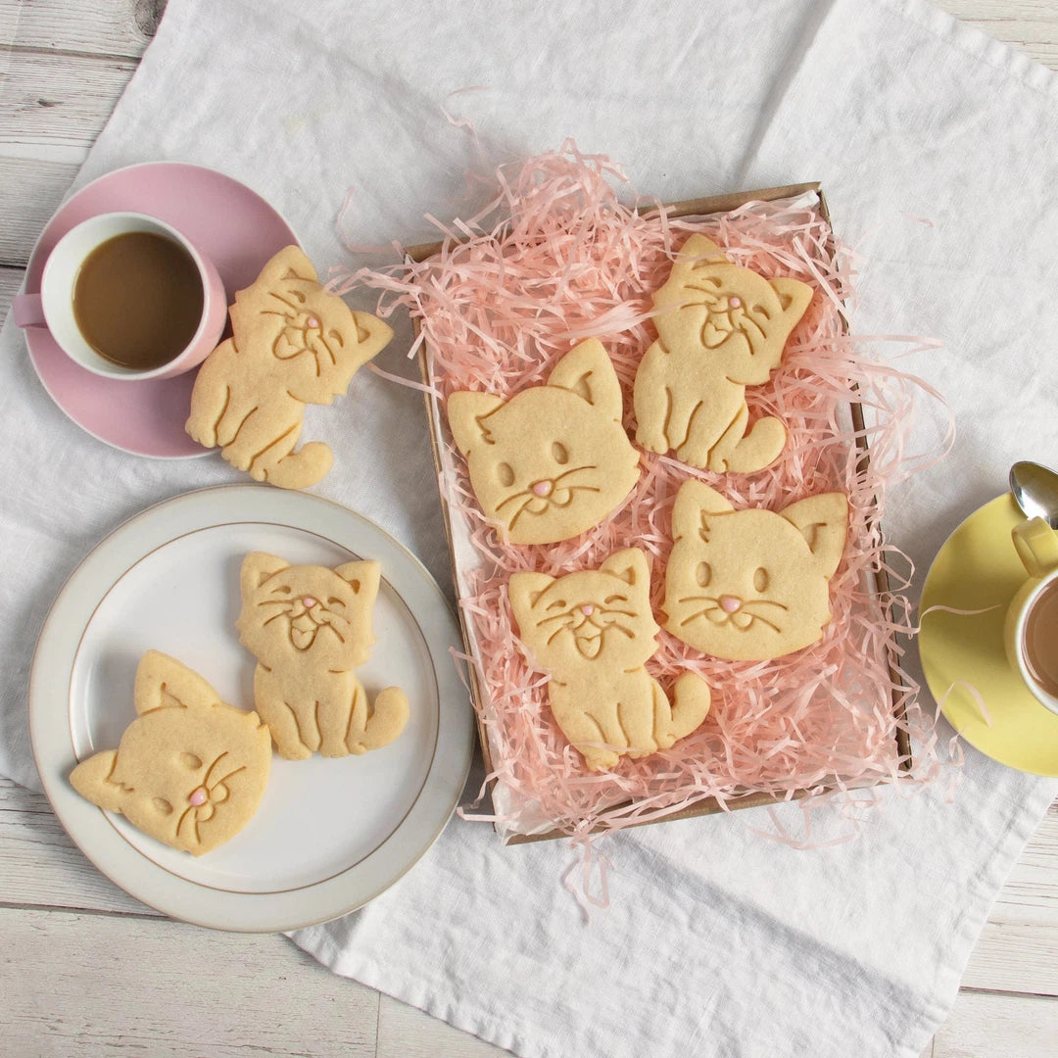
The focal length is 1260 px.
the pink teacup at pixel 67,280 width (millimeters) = 79
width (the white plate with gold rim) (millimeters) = 177
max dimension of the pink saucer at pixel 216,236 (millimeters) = 115
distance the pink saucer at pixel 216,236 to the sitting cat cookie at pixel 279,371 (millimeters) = 63
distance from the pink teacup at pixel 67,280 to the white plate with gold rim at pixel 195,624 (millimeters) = 142
